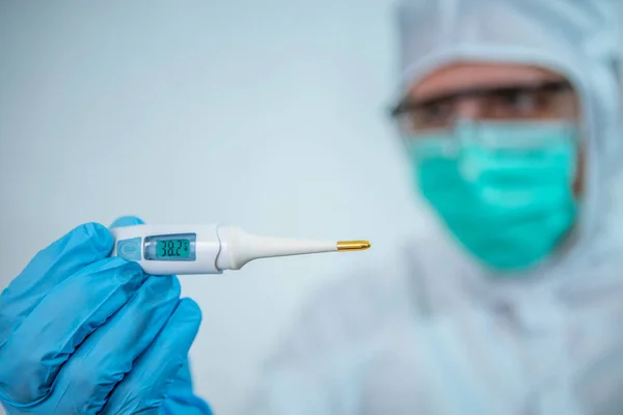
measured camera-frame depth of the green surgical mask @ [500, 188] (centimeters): 57.3
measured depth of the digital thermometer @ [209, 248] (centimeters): 43.0
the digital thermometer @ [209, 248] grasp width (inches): 1.0
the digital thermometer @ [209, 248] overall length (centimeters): 14.0
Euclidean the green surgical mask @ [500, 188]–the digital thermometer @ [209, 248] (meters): 0.244
